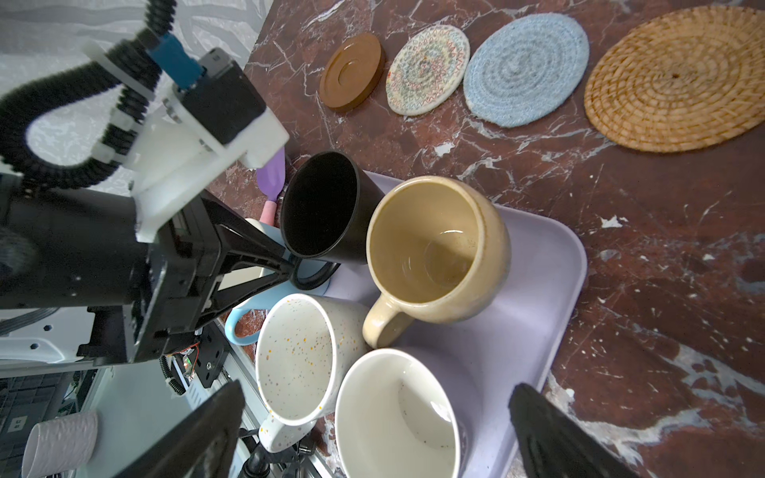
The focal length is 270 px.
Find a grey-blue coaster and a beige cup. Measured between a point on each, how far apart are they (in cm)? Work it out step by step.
Grey-blue coaster: at (527, 67), depth ≈ 25.5 cm
Beige cup: at (436, 234), depth ≈ 25.2 cm
Gap in the image plane ≈ 17.3 cm
Depth gap = 25.5 - 25.2 = 0.3 cm
Distance = √(gap in the image plane² + depth gap²) = √(17.3² + 0.3²) = 17.3 cm
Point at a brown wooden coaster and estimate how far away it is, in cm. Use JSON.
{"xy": [352, 75], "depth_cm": 38.8}
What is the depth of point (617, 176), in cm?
20.6
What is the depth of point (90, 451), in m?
0.56
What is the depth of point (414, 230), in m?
0.23
